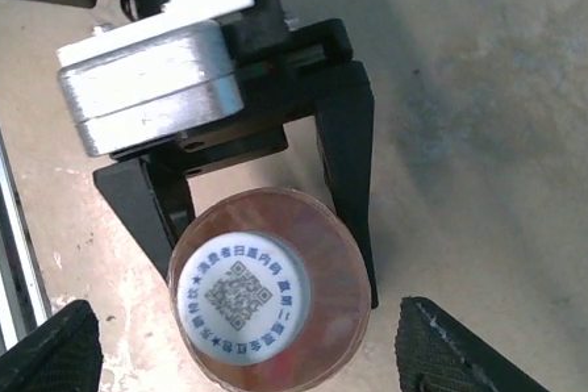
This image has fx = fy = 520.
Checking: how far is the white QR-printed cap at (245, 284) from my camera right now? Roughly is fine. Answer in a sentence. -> The white QR-printed cap at (245, 284) sits about 4 inches away.
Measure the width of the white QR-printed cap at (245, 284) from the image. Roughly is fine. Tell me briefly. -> The white QR-printed cap at (245, 284): about 1 inch.
